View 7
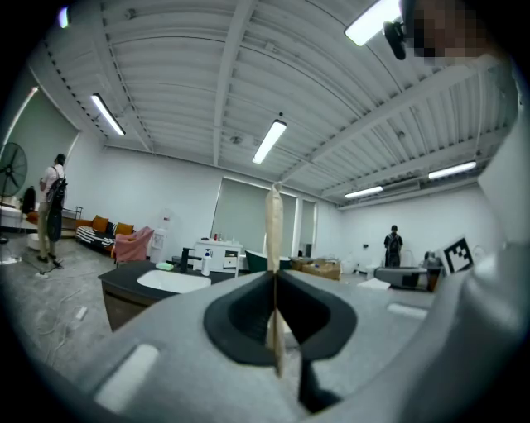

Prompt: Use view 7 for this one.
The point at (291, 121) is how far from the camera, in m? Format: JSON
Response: {"answer_m": 1.73}

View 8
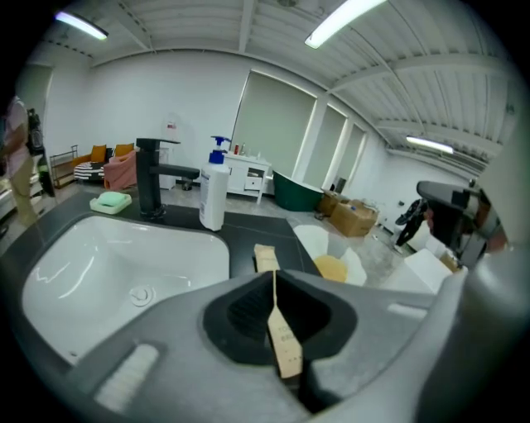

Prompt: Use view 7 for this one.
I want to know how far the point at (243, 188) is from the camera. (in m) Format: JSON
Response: {"answer_m": 3.55}

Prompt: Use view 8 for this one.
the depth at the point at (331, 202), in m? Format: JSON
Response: {"answer_m": 2.48}

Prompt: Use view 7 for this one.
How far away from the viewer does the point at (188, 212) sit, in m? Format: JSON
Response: {"answer_m": 2.79}

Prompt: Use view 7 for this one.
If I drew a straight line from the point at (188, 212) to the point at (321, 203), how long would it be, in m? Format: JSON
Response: {"answer_m": 4.36}

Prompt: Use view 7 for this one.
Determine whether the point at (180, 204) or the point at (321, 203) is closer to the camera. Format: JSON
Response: {"answer": "point at (180, 204)"}

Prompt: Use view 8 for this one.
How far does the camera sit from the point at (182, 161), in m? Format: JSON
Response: {"answer_m": 2.04}

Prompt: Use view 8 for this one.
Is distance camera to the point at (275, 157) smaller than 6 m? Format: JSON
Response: {"answer": true}

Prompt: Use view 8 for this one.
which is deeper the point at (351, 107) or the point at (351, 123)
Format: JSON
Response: {"answer": "point at (351, 123)"}

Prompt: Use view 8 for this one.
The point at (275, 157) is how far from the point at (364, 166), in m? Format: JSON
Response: {"answer_m": 2.81}

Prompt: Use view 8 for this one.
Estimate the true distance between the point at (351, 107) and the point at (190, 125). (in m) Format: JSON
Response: {"answer_m": 3.48}

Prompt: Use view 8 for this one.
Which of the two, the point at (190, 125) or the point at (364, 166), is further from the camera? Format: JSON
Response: {"answer": "point at (364, 166)"}

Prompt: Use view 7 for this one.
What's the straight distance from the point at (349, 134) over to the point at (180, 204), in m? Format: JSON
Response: {"answer_m": 3.78}

